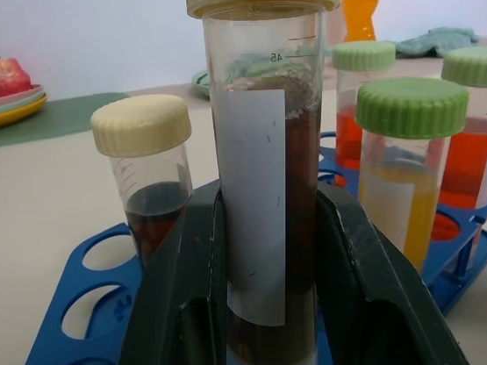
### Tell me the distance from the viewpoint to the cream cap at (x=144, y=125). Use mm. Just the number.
111

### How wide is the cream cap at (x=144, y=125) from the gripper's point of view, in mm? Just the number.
32

